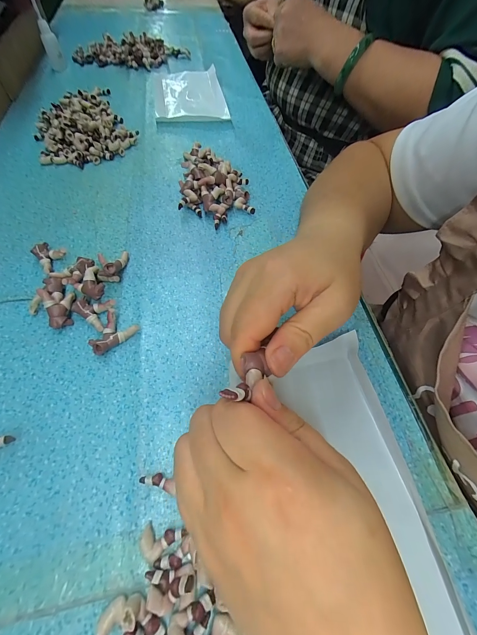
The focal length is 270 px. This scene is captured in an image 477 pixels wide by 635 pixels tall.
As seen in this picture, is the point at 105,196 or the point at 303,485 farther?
the point at 105,196

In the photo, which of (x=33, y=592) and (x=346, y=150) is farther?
(x=346, y=150)

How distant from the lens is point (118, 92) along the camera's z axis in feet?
1.45

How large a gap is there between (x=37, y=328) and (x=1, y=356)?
0.102 feet

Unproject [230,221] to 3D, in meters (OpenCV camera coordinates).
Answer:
(-0.010, -0.114, 0.304)

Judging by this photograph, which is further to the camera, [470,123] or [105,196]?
[105,196]

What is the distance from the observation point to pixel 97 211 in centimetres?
30.0

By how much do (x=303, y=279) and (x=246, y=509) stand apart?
0.10 m

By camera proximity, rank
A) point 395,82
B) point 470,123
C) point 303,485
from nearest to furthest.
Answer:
point 303,485 < point 470,123 < point 395,82

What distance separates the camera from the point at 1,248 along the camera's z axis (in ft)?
0.88

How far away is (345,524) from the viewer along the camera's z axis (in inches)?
3.81

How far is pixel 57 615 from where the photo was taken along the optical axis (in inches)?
6.18

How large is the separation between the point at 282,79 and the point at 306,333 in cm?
55.4

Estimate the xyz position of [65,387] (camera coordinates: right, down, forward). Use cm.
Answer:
(-13.5, 5.3, 21.0)

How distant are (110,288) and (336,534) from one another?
0.799ft

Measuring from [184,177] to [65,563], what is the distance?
37.1 cm

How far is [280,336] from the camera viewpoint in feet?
0.48

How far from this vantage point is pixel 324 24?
0.34 metres

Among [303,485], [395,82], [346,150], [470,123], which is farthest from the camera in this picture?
[395,82]

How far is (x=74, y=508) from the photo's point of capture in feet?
0.58

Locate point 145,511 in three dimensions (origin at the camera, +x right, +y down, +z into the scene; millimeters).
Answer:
(-59, 123, 180)

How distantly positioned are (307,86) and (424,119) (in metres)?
0.30

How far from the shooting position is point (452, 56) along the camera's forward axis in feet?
0.97
